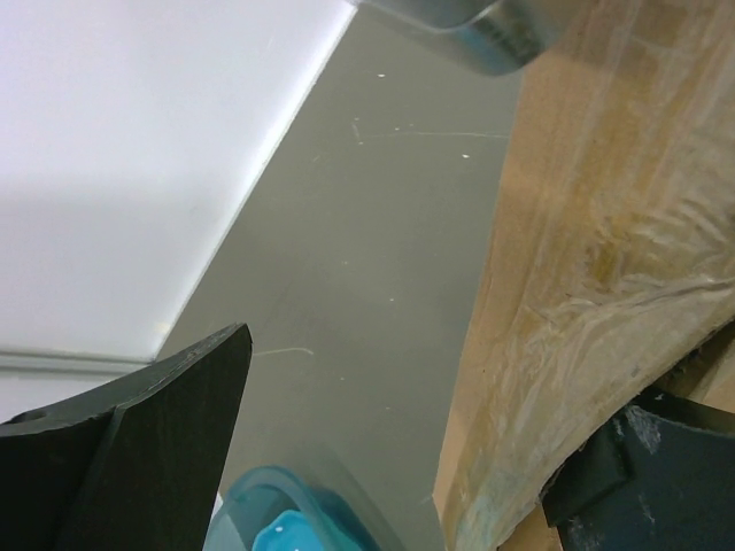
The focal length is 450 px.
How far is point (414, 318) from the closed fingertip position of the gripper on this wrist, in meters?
0.319

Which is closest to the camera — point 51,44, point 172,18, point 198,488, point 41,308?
point 198,488

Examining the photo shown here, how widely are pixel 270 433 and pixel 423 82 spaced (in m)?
0.467

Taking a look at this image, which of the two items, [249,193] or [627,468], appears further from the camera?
[249,193]

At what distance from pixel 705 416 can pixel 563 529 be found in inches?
1.91

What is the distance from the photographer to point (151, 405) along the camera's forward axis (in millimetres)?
86

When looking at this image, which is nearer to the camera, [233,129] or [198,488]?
[198,488]

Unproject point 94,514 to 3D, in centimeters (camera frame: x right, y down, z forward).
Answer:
(-4.4, 3.8, 7.1)

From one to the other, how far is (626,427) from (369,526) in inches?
16.94

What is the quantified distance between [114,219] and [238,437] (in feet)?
1.149

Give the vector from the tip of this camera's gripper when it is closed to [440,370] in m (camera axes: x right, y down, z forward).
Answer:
(0.064, 0.072, 0.284)

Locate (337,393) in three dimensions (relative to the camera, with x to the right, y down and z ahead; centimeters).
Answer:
(-4.1, 13.2, 50.8)

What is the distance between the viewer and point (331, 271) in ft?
1.822

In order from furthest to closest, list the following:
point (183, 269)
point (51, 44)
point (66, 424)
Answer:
point (183, 269) → point (51, 44) → point (66, 424)

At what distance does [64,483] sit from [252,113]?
0.673m

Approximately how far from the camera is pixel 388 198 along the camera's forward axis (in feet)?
1.714

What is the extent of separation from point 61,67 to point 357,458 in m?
0.548

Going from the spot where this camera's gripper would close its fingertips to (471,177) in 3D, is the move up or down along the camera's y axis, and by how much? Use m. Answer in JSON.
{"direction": "up", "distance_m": 0.121}

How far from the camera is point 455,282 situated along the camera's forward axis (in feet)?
1.457

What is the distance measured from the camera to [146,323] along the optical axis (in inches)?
29.41

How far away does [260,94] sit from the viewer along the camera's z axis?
656mm

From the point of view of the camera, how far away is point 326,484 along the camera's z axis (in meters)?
0.487

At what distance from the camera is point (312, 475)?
50.3 cm

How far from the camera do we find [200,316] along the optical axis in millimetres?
718

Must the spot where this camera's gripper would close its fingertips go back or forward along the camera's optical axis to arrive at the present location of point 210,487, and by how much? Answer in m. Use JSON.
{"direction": "back", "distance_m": 0.032}

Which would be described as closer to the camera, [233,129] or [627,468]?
[627,468]

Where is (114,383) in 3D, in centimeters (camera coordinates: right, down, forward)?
(-5.5, 2.3, 9.4)
